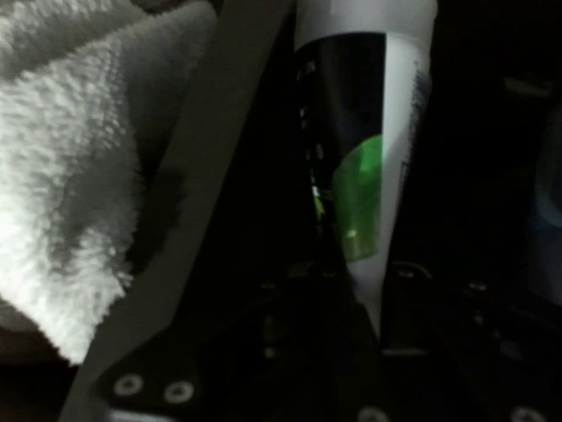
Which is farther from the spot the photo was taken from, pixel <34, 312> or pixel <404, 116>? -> pixel <404, 116>
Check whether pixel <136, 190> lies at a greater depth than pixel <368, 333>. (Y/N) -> Y
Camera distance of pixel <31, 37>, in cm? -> 11.4
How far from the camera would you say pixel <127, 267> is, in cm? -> 11.1
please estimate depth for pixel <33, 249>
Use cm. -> 10.2
